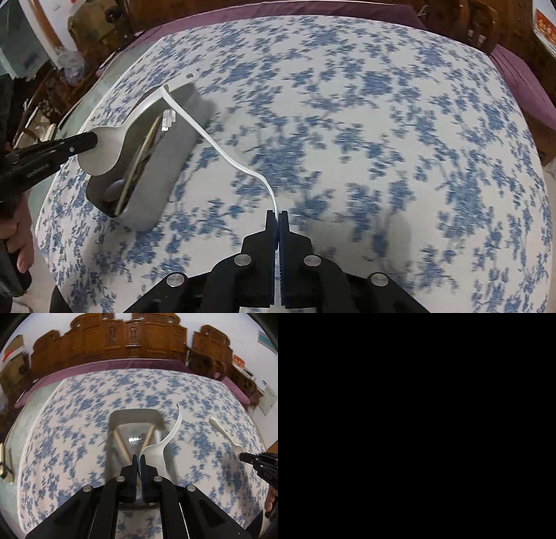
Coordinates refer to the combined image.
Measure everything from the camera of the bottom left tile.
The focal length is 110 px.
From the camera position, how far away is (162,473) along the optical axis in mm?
139

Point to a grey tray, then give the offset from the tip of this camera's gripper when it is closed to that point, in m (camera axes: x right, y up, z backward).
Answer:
[135,414], offset (-0.007, 0.075, -0.131)

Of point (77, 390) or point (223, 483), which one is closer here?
point (223, 483)

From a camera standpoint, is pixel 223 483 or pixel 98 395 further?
pixel 98 395

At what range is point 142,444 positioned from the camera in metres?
0.251

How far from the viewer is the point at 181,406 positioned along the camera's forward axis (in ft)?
1.118

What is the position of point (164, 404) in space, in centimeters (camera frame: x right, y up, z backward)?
(8.5, 9.1, -34.3)

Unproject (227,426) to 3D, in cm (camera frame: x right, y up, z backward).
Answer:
(33.6, 1.9, -30.2)

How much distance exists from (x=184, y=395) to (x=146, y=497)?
406mm

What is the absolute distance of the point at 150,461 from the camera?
0.148 metres

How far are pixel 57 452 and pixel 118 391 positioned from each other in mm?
294

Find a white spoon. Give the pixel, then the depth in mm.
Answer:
[157, 450], 157 mm

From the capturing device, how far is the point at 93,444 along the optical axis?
25.1 cm

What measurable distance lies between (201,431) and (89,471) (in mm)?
322

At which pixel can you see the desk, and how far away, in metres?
[69, 426], 0.280 metres

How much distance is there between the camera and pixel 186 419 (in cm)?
30.9

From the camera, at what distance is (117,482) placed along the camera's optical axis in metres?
0.072

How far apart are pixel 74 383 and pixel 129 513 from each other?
570mm

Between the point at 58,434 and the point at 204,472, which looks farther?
the point at 58,434

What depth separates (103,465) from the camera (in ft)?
0.727
